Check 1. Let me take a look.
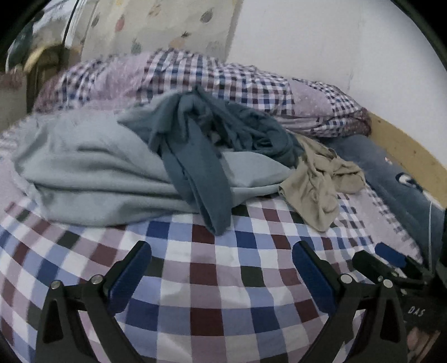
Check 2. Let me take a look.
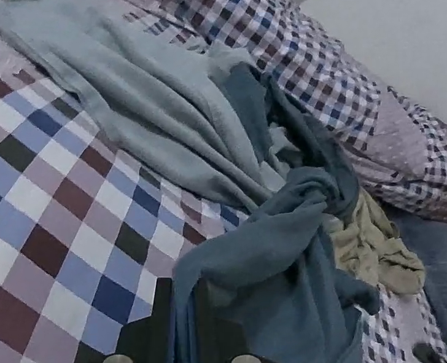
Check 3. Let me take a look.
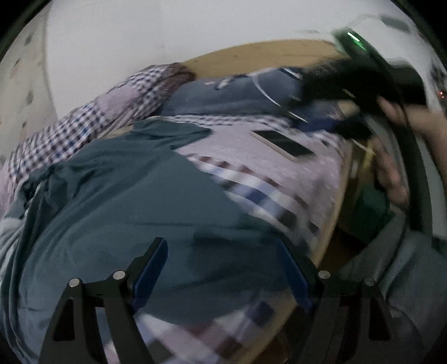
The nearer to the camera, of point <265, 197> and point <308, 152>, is point <265, 197>.
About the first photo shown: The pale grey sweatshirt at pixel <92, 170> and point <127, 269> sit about 18 cm from each other.
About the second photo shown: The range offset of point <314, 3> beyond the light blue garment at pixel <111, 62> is 90 cm.
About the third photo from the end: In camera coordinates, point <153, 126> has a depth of 23 cm.
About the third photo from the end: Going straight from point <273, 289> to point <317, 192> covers 24 cm.
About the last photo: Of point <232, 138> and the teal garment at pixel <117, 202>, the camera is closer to the teal garment at pixel <117, 202>.
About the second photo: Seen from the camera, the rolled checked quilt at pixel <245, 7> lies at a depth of 84 cm.
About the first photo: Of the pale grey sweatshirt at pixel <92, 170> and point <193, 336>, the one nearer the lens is point <193, 336>.
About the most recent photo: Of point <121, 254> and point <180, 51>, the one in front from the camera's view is point <121, 254>.
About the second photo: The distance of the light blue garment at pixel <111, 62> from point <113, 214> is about 18 cm.
